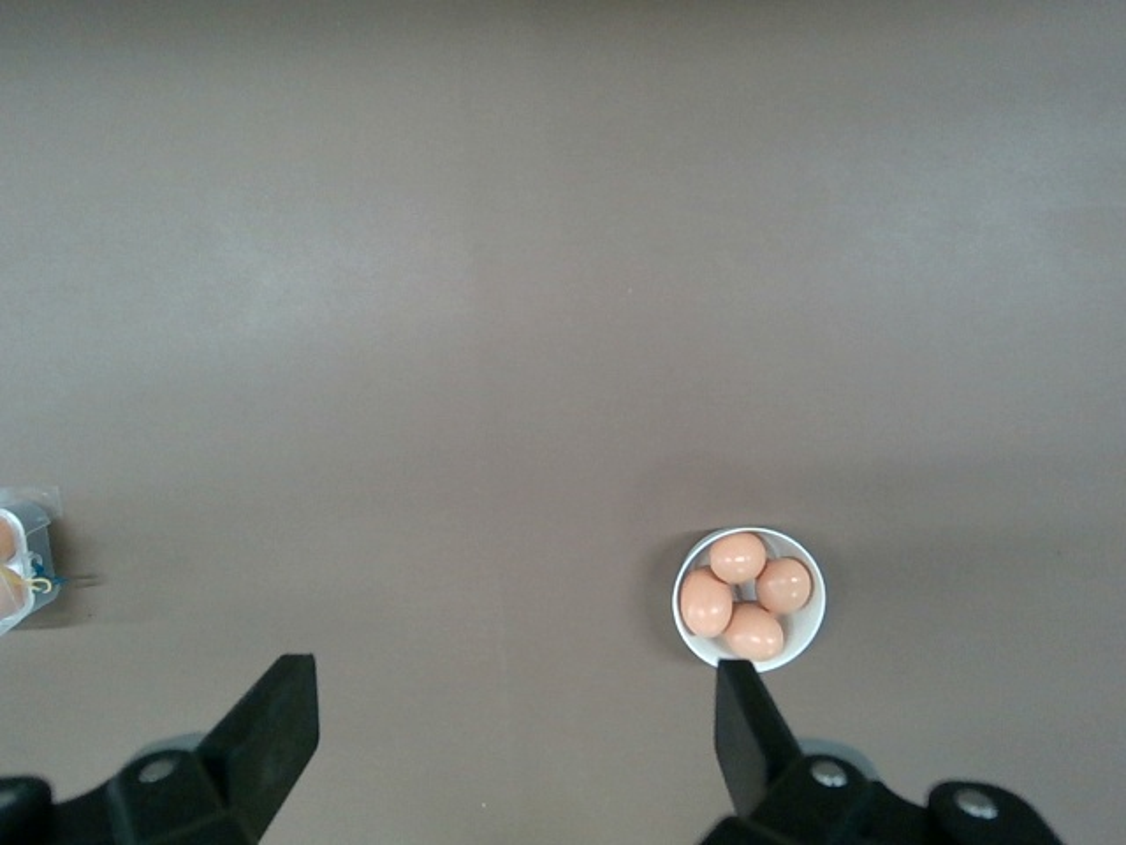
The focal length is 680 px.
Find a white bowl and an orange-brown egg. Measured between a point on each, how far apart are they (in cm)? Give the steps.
White bowl: at (799, 625), depth: about 53.5 cm
Orange-brown egg: at (706, 597), depth: about 52.9 cm
Gap in the image plane: about 7.9 cm
Depth gap = 53.5 - 52.9 = 0.6 cm
Straight-line distance = sqrt(gap in the image plane^2 + depth gap^2) = sqrt(7.9^2 + 0.6^2) = 7.9 cm
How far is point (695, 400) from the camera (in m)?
0.55
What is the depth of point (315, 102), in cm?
53.4
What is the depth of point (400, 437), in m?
0.57
